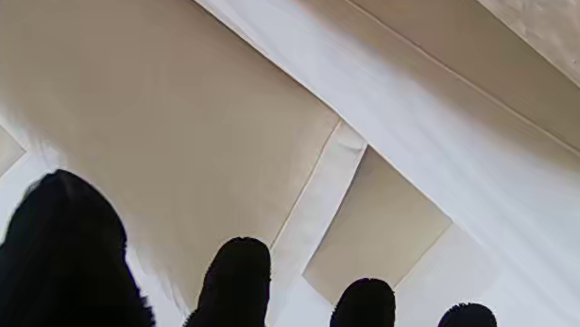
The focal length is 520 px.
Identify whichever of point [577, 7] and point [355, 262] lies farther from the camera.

point [355, 262]

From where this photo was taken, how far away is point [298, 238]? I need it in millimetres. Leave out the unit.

422

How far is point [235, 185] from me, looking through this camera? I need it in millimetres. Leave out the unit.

441

